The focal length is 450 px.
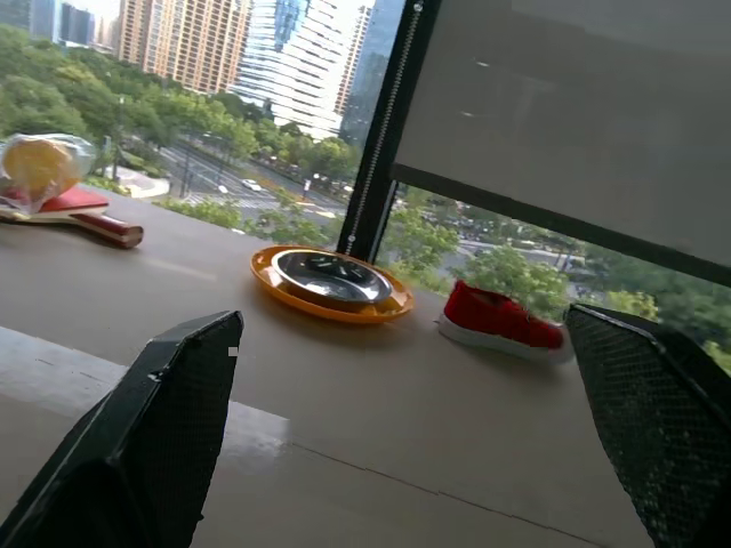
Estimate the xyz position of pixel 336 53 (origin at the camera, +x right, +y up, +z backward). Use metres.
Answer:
(-0.036, 0.386, -0.791)

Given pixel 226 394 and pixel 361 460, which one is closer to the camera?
pixel 226 394

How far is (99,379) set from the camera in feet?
0.918

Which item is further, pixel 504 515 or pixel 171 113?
pixel 171 113

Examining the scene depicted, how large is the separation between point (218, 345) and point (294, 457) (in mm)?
193

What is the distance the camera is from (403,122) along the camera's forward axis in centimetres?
74.5

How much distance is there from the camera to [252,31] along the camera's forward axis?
32.79 inches

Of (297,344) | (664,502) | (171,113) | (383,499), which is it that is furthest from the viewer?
(171,113)

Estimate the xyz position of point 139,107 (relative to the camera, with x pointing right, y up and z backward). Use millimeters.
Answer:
(-423, 322, -878)

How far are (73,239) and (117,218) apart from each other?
81 millimetres

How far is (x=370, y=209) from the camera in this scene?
0.767m

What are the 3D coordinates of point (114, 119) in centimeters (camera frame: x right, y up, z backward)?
(-47.3, 30.1, -88.1)

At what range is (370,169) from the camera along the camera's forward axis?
764mm

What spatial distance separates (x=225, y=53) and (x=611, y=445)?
93.4cm

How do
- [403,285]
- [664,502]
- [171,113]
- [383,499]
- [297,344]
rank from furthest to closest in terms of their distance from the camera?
[171,113] > [403,285] > [297,344] > [383,499] > [664,502]

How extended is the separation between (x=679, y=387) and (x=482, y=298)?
0.463 meters

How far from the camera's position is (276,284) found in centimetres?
48.0

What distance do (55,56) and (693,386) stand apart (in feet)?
3.662

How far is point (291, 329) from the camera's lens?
0.410 metres

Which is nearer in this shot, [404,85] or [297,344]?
[297,344]

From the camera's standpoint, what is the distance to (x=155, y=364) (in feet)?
0.233

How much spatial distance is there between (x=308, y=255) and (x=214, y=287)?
0.503 feet

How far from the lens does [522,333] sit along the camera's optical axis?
1.639 feet
